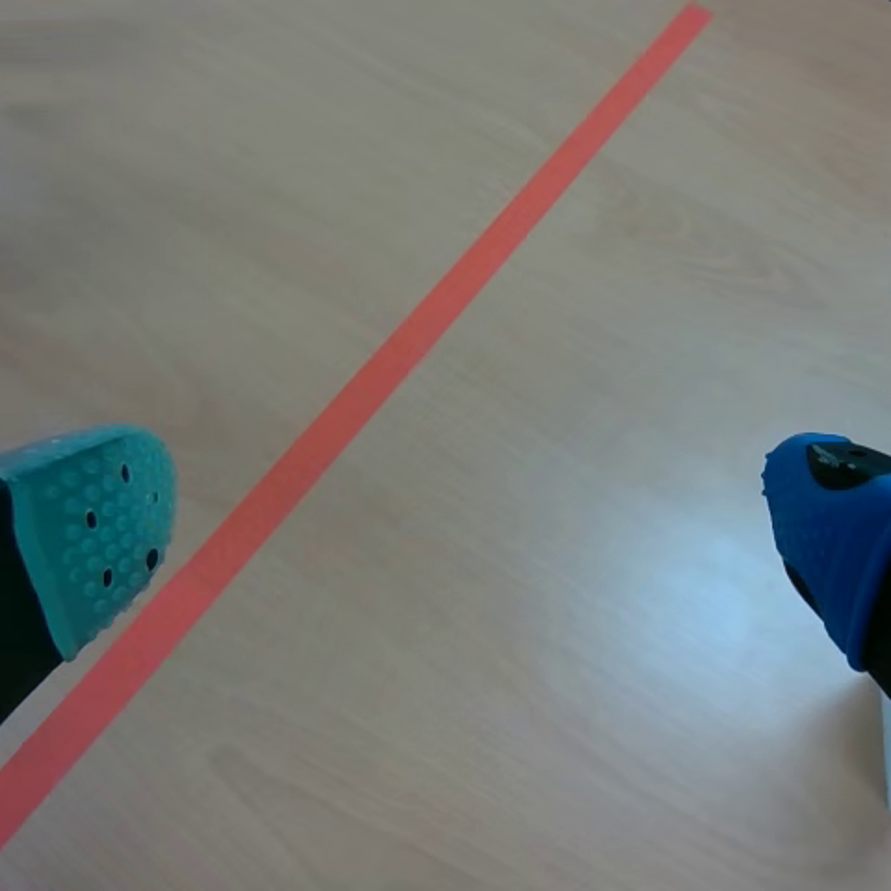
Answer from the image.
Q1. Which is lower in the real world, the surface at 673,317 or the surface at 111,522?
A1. the surface at 673,317

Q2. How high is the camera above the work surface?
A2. 30.2 centimetres

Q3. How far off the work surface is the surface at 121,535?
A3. 20.1 centimetres

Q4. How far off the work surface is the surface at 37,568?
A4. 21.2 centimetres

